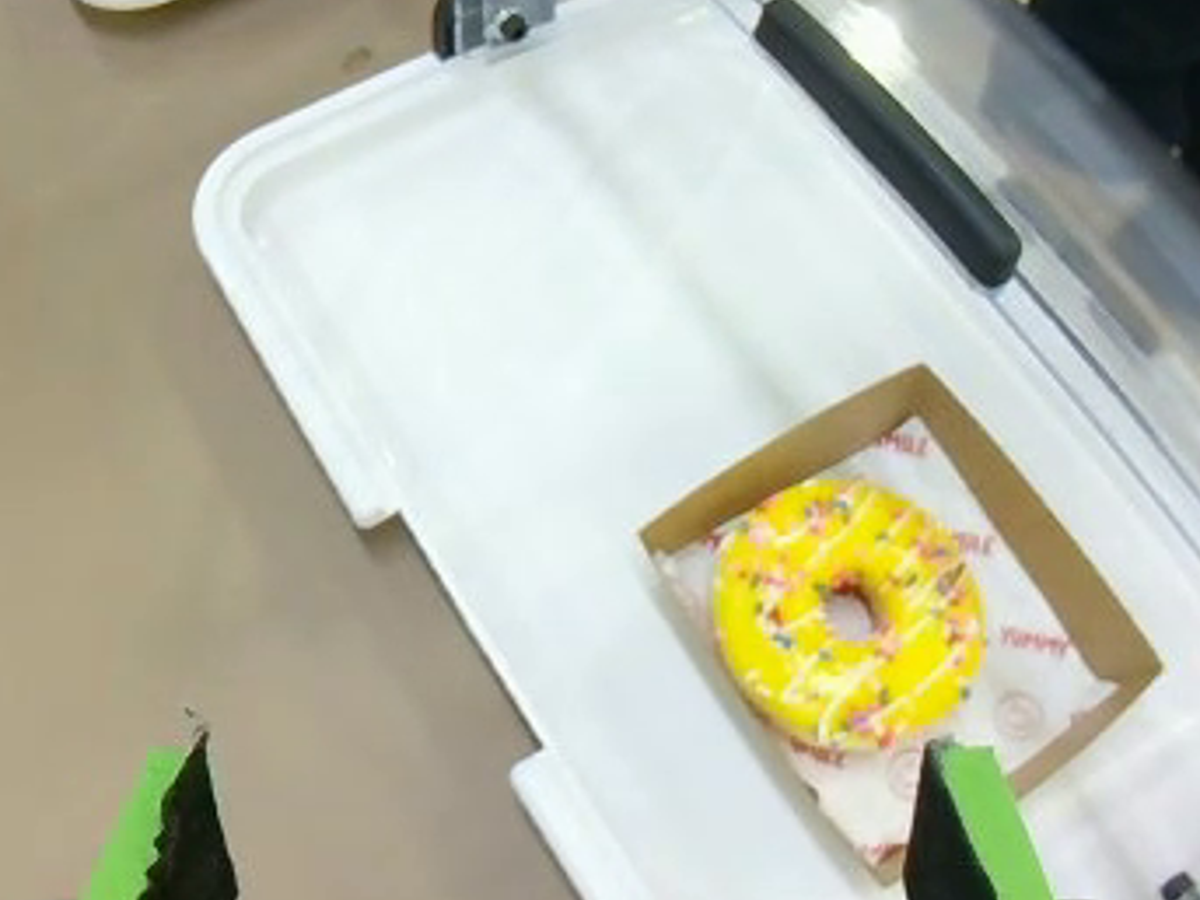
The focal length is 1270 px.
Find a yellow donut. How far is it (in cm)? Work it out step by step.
Position in the image: (823, 537)
Opposite edges: (793, 487), (900, 738)
Size in the image = sqrt((900 - 793)^2 + (738 - 487)^2) = 273 px
Physical size: about 9.1 cm
Distance from the camera = focal length * physical size / size in the image = 1270 * 9.1 / 273 = 42.3 cm
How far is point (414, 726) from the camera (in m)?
0.423
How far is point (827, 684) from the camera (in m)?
0.390
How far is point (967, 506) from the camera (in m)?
0.443
